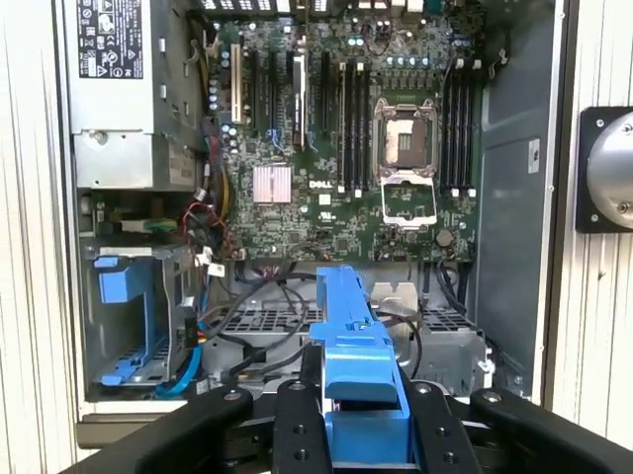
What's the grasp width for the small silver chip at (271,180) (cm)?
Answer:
4.4 centimeters.
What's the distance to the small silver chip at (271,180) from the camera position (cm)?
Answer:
45.7 centimeters.
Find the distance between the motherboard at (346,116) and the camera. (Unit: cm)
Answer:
45.6 centimeters.
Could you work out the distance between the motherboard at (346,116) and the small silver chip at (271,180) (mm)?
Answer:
117 millimeters.
